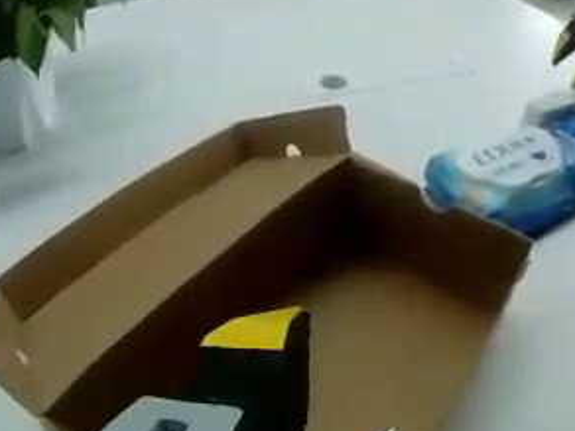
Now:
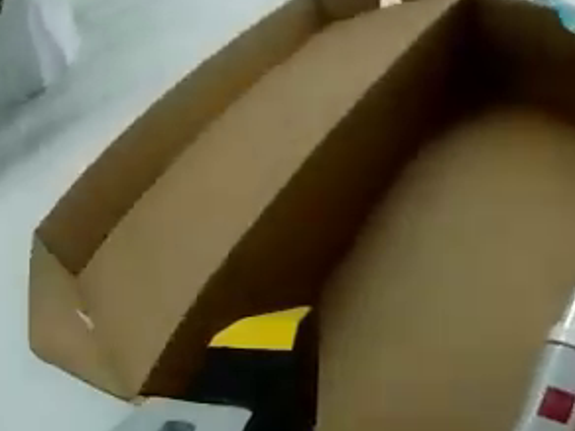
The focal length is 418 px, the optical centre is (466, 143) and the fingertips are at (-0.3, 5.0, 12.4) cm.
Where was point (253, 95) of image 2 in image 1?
[172, 215]
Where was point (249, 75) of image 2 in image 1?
[176, 195]
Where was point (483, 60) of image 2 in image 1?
[359, 219]
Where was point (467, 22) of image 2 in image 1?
[343, 186]
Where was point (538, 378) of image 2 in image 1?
out of view
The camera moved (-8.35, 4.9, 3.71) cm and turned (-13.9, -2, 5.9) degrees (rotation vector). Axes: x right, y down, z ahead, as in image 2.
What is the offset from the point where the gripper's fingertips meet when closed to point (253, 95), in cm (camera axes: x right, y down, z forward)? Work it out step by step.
In image 1: (172, 215)
Lens distortion: too large to triangulate
Depth by eye ≈ 26.1 cm
Right of the camera ≈ -14.8 cm
Down from the camera ≈ -3.3 cm
Offset = (right, down, depth) − fingertips = (-14.8, -3.3, 26.1) − (-0.3, 5.0, 12.4) = (-14.5, -8.3, 13.7) cm
Between the fingers? no
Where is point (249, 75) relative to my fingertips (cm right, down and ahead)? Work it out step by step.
In image 1: (176, 195)
Lens distortion: too large to triangulate
Depth by eye ≈ 27.9 cm
Right of the camera ≈ -16.2 cm
Down from the camera ≈ -5.1 cm
Offset = (right, down, depth) − fingertips = (-16.2, -5.1, 27.9) − (-0.3, 5.0, 12.4) = (-15.9, -10.1, 15.5) cm
Between the fingers? no
